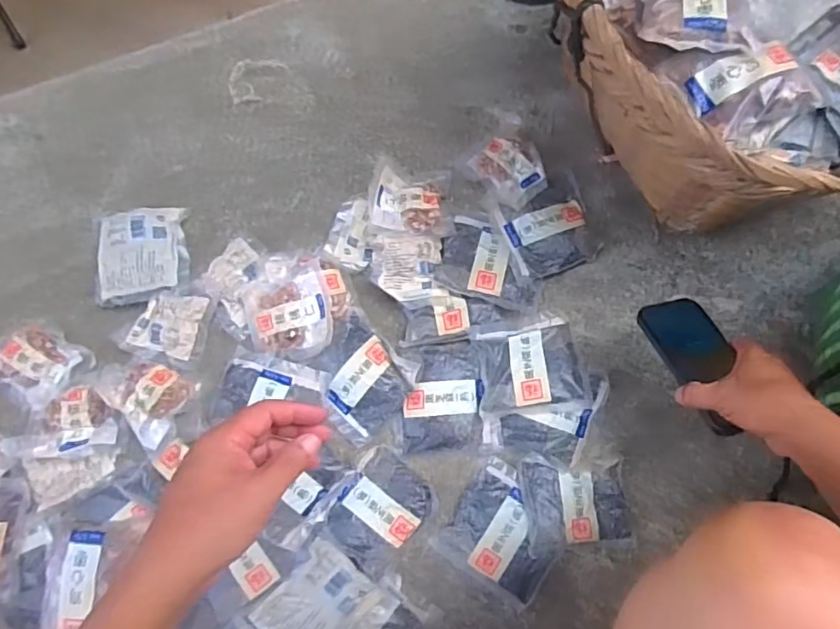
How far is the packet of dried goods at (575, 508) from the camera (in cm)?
71.2
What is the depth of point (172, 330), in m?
0.75
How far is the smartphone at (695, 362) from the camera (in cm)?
60.2
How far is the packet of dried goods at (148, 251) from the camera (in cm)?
77.7
